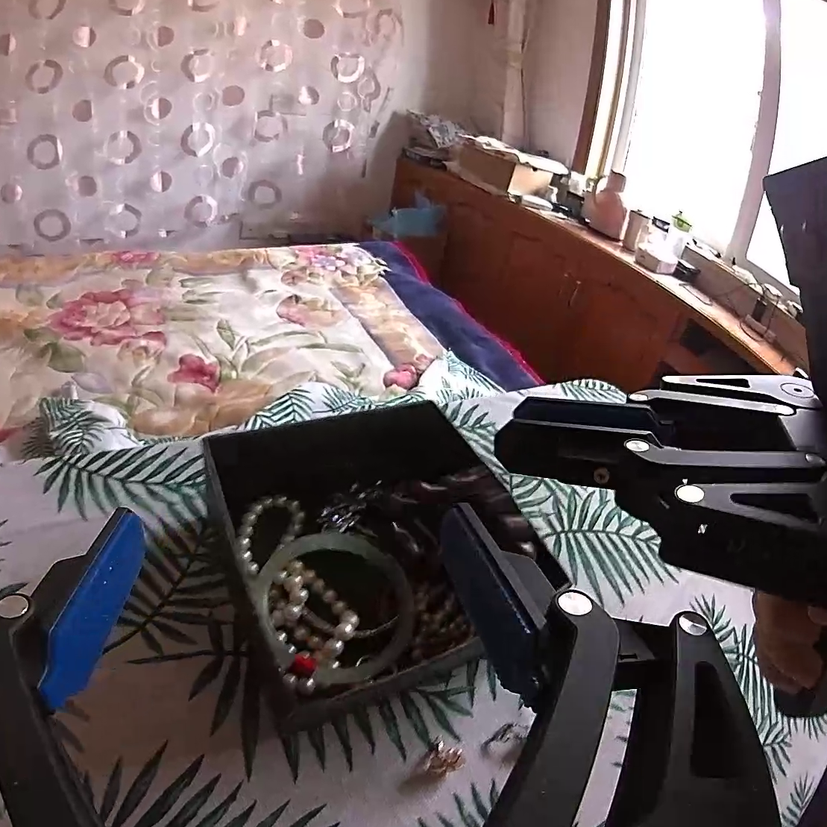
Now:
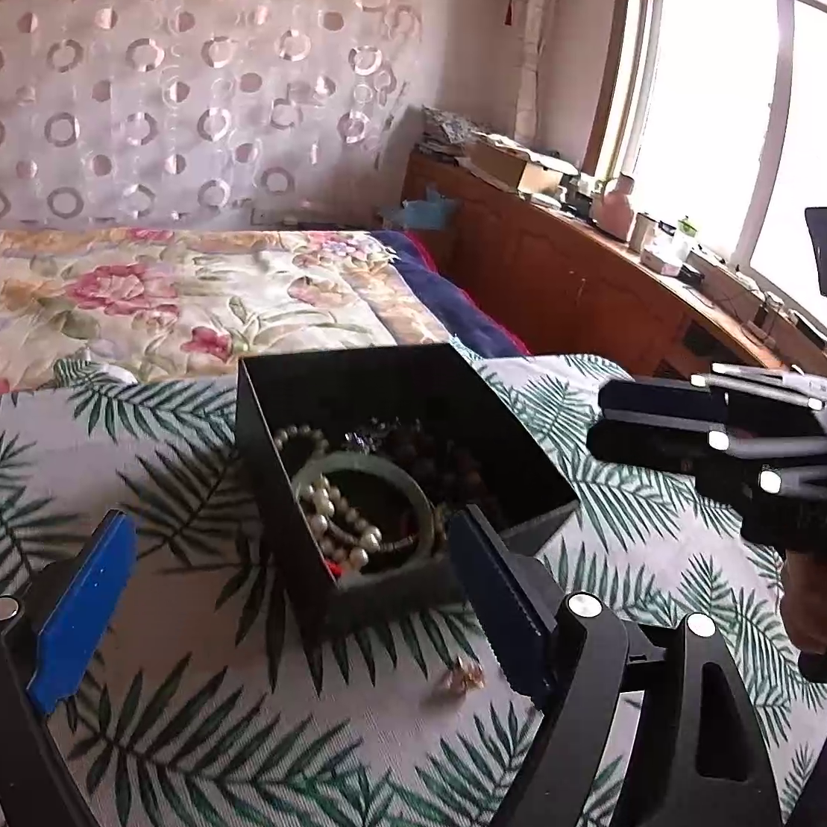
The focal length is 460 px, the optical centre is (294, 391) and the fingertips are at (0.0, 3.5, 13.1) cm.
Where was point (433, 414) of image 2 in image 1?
[416, 475]
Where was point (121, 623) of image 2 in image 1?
[97, 711]
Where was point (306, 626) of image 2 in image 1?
[279, 720]
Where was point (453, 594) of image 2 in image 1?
[435, 676]
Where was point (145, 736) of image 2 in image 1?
[127, 821]
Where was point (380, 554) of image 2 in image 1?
[357, 641]
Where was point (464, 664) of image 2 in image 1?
[443, 747]
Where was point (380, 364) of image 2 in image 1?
[355, 430]
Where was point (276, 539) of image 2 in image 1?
[247, 629]
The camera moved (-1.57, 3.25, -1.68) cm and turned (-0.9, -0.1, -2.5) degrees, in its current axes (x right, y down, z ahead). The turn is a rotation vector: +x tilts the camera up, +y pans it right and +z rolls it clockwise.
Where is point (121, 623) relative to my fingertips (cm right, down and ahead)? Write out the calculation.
Match in image 1: (97, 711)
Lens distortion: too large to triangulate
Depth by eye ≈ 16.2 cm
Right of the camera ≈ -7.1 cm
Down from the camera ≈ 9.5 cm
Offset = (right, down, depth) - fingertips = (-7.1, 9.5, 16.2) - (0.0, 3.5, 13.1) = (-7.1, 6.0, 3.1) cm
Would the fingertips close on that exact spot? no
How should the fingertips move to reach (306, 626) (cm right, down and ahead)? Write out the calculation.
Match in image 1: (279, 720)
Lens distortion: too large to triangulate
Depth by eye ≈ 16.7 cm
Right of the camera ≈ 0.5 cm
Down from the camera ≈ 9.4 cm
Offset = (right, down, depth) - fingertips = (0.5, 9.4, 16.7) - (0.0, 3.5, 13.1) = (0.5, 5.9, 3.6) cm
Would the fingertips close on that exact spot? no
